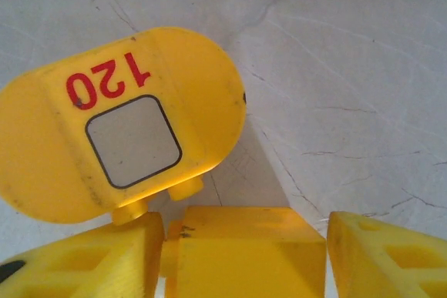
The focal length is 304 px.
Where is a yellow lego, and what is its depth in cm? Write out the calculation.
Pixel: (242, 252)
Opposite edges: (162, 251), (326, 251)
Size in pixels = 326 - 162 = 164 px
True size ≈ 4.2 cm
Distance from the camera = focal length × true size / size in pixels = 304 × 4.2 / 164 = 7.8 cm
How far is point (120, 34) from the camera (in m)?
0.104
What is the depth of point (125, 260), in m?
0.063
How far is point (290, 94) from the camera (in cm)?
11.1
